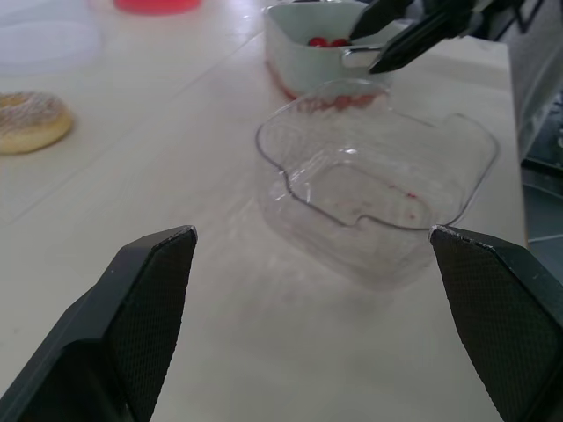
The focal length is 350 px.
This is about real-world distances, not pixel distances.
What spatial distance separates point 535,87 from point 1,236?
1272 millimetres

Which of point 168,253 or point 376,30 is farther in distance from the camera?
point 376,30

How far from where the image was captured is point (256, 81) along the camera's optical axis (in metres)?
0.447

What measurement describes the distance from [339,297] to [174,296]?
17.2 cm

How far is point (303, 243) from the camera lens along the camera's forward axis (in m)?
0.265

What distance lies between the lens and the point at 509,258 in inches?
2.79

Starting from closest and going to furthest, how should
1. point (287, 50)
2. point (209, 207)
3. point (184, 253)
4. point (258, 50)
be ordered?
point (184, 253)
point (209, 207)
point (287, 50)
point (258, 50)

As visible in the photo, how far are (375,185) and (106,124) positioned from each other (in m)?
0.285

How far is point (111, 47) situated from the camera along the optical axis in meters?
0.502

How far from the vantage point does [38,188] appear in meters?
0.293

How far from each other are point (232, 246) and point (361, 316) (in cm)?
10.5

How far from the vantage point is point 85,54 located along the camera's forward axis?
0.466m

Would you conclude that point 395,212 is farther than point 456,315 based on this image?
Yes

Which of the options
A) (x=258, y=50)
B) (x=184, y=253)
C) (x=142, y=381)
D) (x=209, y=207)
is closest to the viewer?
(x=142, y=381)

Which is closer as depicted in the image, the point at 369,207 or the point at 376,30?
the point at 369,207

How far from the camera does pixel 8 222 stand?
26.5 cm

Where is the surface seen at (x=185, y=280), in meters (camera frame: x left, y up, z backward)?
(0.025, -0.018, -0.088)

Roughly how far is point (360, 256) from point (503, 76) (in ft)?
1.429

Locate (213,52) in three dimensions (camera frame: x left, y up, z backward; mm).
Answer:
(103, 233, -506)

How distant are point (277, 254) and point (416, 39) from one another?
0.726 ft

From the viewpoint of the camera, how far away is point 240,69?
471mm

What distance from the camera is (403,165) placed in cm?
33.5

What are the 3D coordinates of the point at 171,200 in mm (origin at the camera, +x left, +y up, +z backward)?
(94, 9, -291)
